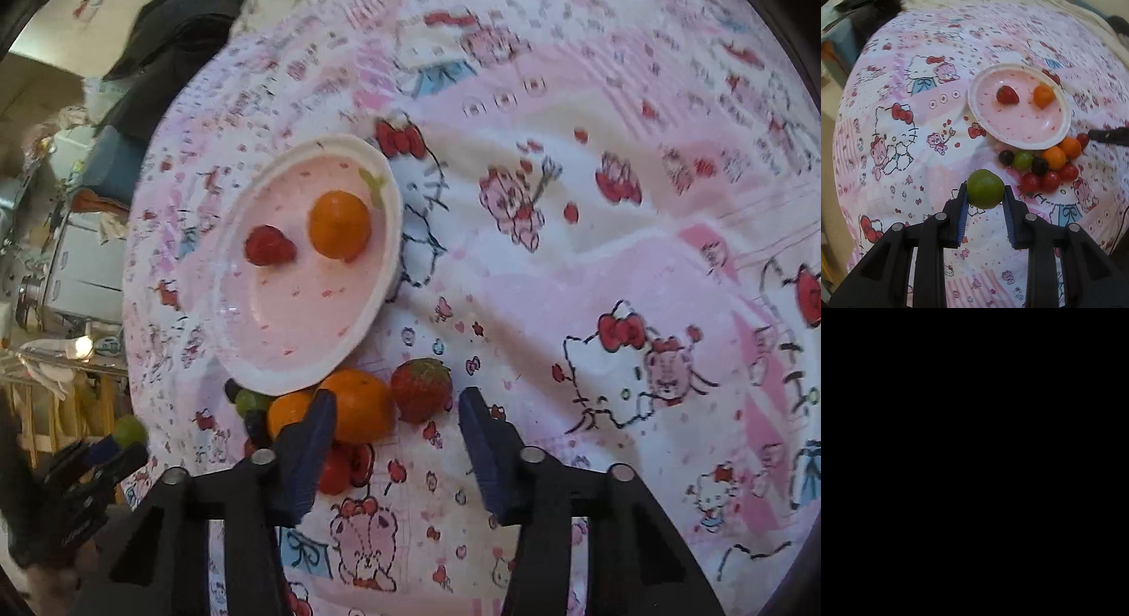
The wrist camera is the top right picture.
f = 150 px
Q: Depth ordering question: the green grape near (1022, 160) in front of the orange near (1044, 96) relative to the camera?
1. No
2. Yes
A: 2
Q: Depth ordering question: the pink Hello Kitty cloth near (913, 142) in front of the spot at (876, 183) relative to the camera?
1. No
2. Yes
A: 1
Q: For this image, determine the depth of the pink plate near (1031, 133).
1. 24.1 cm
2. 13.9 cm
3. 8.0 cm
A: 1
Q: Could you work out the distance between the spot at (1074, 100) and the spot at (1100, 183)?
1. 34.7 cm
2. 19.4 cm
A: 2
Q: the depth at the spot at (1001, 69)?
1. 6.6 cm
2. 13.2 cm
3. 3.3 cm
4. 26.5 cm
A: 4
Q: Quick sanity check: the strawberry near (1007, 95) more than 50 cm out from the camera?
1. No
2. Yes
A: 1
